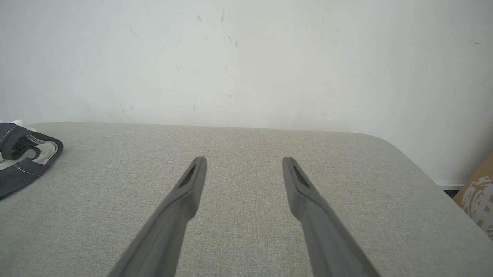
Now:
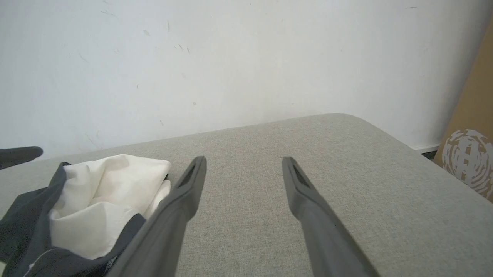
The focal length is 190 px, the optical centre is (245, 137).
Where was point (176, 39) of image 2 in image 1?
[227, 31]
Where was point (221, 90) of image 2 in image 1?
[258, 88]
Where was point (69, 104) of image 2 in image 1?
[111, 74]
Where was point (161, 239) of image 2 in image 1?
on the gripper
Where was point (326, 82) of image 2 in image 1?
[365, 101]
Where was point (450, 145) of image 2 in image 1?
[473, 189]
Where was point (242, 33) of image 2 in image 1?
[294, 36]
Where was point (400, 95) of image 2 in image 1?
[437, 129]
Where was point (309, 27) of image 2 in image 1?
[363, 43]
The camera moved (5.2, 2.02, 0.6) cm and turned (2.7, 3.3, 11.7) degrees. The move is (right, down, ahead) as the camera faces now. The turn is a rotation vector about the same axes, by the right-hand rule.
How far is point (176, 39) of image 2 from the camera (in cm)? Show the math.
Match in image 1: (227, 31)
Lens distortion: small
Corrected for the turn = (227, 31) rotated by (-2.7, -3.3, -11.7) degrees = (197, 48)
Shift in x = 197 - 176 = 21 px
Pixels from centre = 197 - 245 = -48 px
Depth = (focal length * move right - pixels from centre * move ahead) / shift = (190 * 5.2 - (-48) * 0.6) / 21 = (988 - (-28.8)) / 21 = 1016.8 / 21 = 48.4 cm
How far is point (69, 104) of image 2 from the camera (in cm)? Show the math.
Match in image 1: (111, 74)
Lens distortion: too large to triangulate
Depth ≈ 55.5 cm
